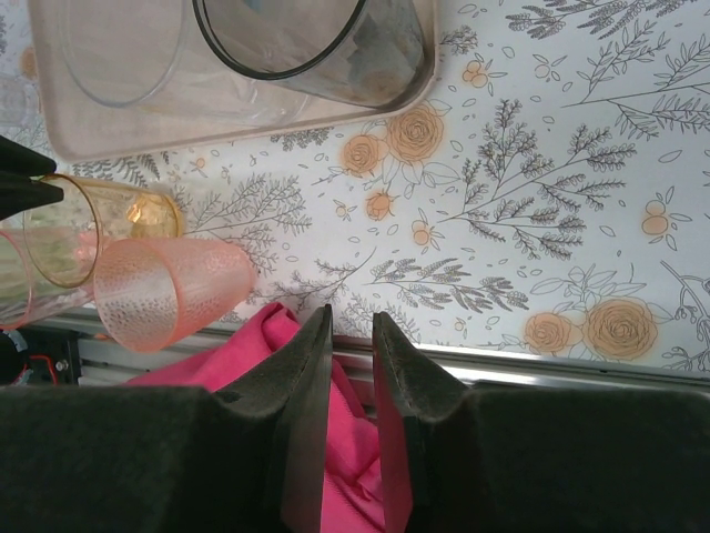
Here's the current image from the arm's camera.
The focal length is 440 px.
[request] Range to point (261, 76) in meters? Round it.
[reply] 0.18 meters
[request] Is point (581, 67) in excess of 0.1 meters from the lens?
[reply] yes
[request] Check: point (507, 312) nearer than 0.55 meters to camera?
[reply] yes
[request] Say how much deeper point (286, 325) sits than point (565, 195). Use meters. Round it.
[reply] 0.05 meters
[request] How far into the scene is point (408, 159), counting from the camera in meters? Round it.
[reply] 0.30 meters
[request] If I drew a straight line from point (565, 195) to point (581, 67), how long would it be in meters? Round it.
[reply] 0.08 meters
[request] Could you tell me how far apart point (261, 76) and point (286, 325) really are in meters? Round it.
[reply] 0.18 meters
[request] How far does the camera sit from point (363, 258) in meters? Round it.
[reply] 0.32 meters
